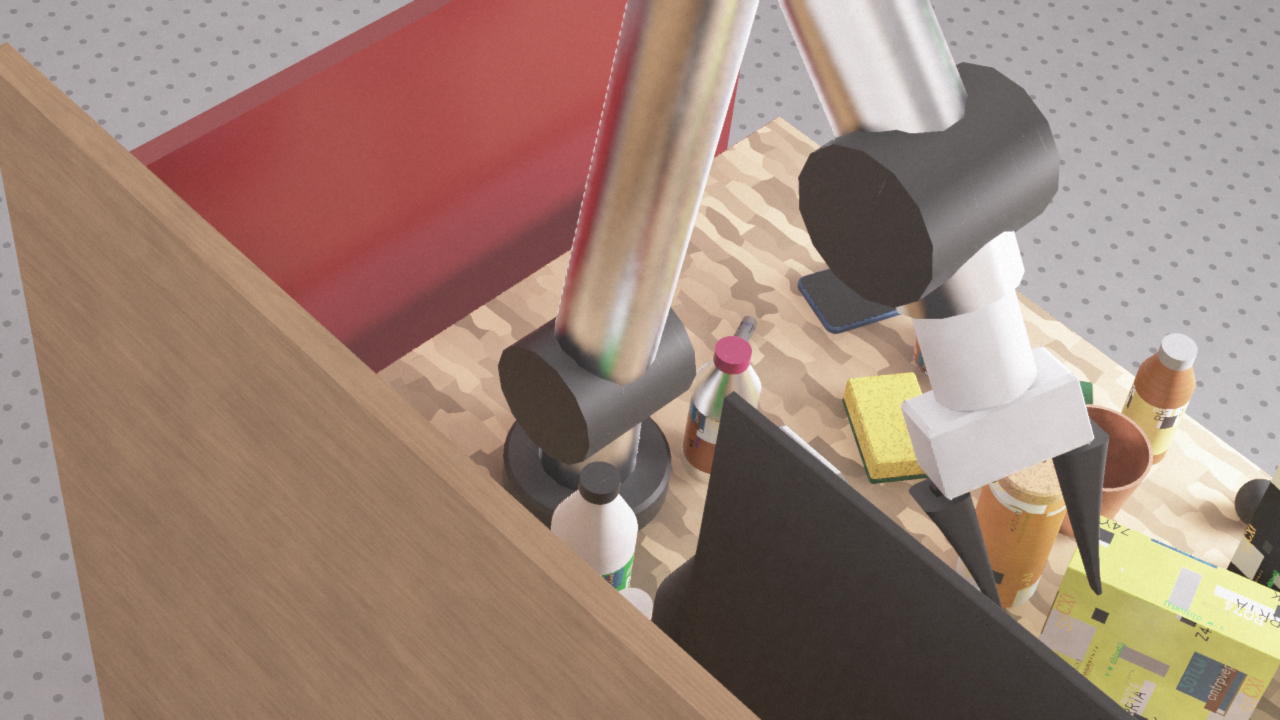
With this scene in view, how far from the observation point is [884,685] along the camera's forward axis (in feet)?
4.08

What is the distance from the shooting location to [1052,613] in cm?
157.6

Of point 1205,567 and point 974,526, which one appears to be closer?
point 974,526

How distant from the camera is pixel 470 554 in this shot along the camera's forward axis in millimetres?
1163

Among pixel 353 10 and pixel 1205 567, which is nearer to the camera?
pixel 1205 567

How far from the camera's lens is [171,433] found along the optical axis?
1.41 metres

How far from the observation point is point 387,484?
1.20 meters

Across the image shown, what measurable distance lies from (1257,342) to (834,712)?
6.643 feet

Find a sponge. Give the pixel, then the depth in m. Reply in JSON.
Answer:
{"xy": [883, 425], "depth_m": 1.834}

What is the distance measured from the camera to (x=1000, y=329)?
1.30 meters

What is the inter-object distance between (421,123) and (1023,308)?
0.58 metres

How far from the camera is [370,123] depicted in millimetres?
1754

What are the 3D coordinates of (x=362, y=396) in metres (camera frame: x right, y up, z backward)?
(-0.151, -0.020, -1.172)

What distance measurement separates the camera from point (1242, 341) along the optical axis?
315.2 centimetres

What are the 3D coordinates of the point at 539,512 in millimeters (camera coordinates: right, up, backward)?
(-81, -123, -1745)

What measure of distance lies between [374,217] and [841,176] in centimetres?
68.2

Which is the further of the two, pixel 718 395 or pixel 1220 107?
pixel 1220 107

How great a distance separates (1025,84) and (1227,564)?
179.0cm
